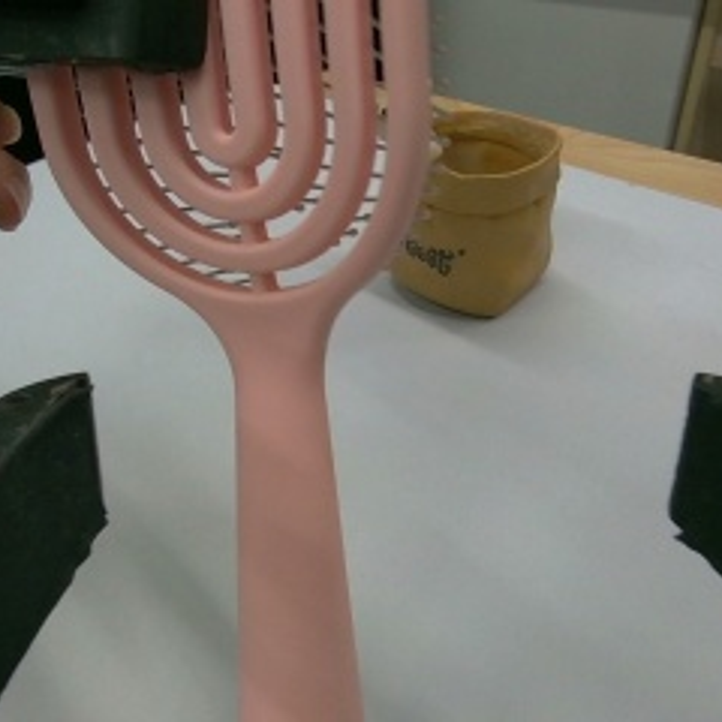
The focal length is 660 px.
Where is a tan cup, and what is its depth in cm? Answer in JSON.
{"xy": [470, 263], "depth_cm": 30.2}
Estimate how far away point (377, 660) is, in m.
0.20
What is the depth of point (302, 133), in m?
0.12
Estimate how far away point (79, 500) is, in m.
0.08
